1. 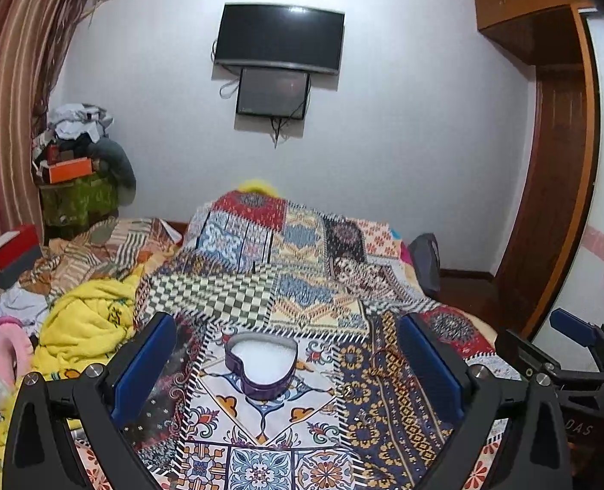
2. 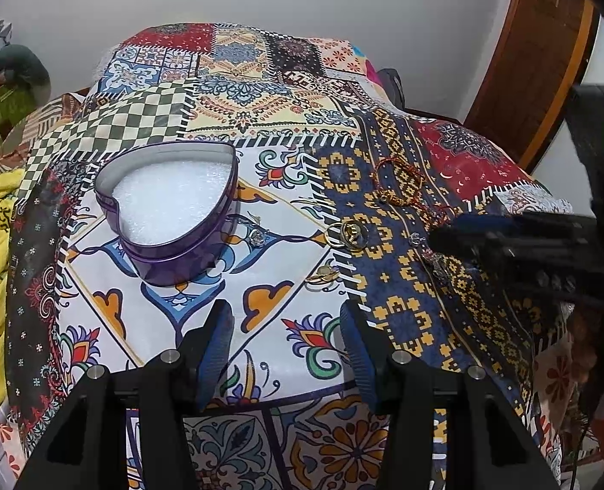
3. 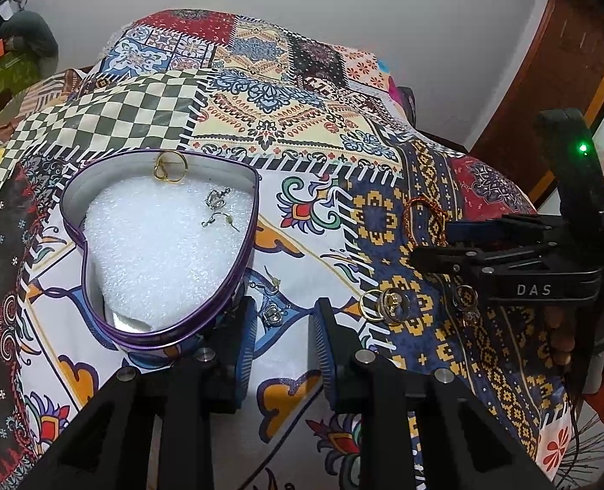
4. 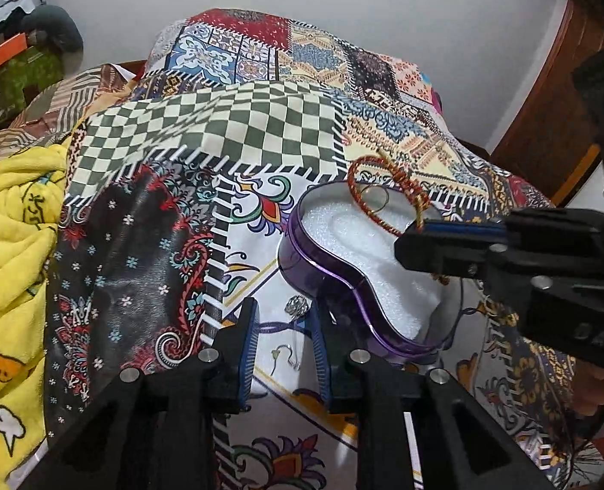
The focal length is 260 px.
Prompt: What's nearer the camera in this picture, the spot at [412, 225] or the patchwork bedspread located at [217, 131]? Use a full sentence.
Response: When the spot at [412, 225] and the patchwork bedspread located at [217, 131] are compared by distance to the camera, the closer is the spot at [412, 225].

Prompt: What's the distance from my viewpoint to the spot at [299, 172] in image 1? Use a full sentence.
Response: The spot at [299, 172] in image 1 lies at roughly 159.5 cm from the camera.

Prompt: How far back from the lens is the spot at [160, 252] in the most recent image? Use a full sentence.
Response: From the lens, the spot at [160, 252] in the most recent image is about 13.2 cm away.

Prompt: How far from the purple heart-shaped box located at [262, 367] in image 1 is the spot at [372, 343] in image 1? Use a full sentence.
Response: Measured in 3D, the distance from the spot at [372, 343] in image 1 to the purple heart-shaped box located at [262, 367] in image 1 is 19.7 cm.

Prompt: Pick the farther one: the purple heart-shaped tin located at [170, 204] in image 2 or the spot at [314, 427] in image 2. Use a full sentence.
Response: Ranking the purple heart-shaped tin located at [170, 204] in image 2 and the spot at [314, 427] in image 2 by depth, the farther comes out as the purple heart-shaped tin located at [170, 204] in image 2.

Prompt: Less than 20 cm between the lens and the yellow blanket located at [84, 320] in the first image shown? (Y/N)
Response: N

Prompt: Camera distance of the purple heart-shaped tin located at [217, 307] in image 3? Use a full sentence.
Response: The purple heart-shaped tin located at [217, 307] in image 3 is at a depth of 8.7 cm.

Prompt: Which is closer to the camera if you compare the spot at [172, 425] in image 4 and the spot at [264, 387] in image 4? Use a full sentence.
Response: Weighing the spot at [172, 425] in image 4 against the spot at [264, 387] in image 4 for camera distance, the nearer is the spot at [172, 425] in image 4.

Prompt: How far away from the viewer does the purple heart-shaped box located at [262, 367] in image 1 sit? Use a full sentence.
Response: The purple heart-shaped box located at [262, 367] in image 1 is at a depth of 32.0 cm.

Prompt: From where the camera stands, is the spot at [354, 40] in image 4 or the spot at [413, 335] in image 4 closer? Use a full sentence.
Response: Looking at the spot at [354, 40] in image 4 and the spot at [413, 335] in image 4, what sits nearer the lens is the spot at [413, 335] in image 4.

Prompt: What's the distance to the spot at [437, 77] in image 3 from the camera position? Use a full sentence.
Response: The spot at [437, 77] in image 3 has a depth from the camera of 132.8 cm.

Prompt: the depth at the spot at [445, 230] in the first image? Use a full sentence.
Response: The spot at [445, 230] in the first image is at a depth of 180.4 cm.

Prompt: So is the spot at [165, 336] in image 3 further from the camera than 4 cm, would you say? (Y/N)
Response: Y

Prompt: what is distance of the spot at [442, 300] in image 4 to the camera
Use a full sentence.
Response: The spot at [442, 300] in image 4 appears at a camera distance of 12.1 cm.

